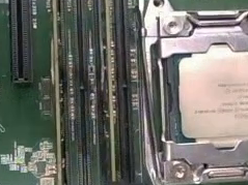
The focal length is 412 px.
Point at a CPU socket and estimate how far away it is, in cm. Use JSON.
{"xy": [223, 94], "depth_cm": 19.6}
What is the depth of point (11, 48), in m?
0.20
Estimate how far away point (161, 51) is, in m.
0.20
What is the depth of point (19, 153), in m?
0.20
